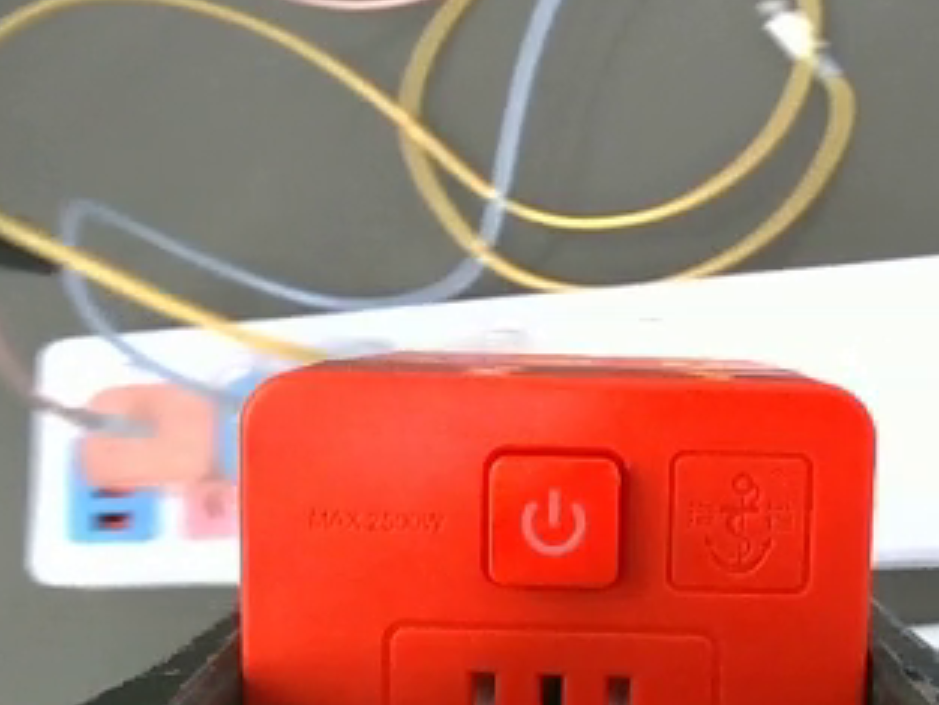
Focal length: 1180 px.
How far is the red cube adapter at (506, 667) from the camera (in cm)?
11.1
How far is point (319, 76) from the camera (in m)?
0.396
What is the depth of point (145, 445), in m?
0.355
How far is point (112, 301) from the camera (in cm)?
40.4
